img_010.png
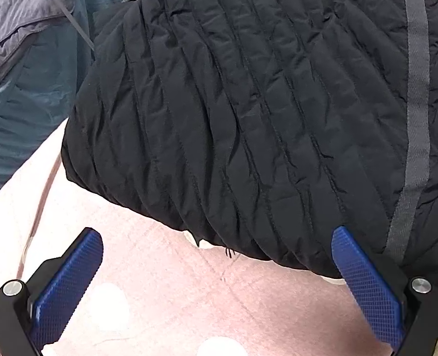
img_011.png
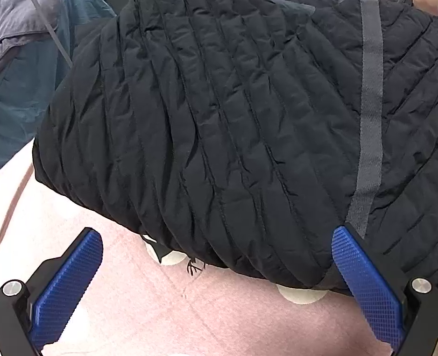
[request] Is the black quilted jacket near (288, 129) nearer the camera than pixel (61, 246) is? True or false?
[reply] true
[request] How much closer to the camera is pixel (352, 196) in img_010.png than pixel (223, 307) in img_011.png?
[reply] 0.210 meters
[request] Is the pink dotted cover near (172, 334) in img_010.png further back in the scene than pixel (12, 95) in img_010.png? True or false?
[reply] false
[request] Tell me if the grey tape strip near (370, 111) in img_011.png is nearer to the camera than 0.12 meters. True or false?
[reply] false
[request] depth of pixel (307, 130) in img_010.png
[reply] 0.205 meters
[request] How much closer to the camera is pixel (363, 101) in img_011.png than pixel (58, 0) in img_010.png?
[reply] 0.437 meters
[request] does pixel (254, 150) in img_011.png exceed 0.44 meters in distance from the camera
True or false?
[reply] false
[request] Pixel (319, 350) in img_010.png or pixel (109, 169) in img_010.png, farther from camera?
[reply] pixel (319, 350) in img_010.png
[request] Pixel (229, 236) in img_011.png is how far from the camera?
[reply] 0.219 meters
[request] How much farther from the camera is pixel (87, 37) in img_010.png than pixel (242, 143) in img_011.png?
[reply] 0.636 meters
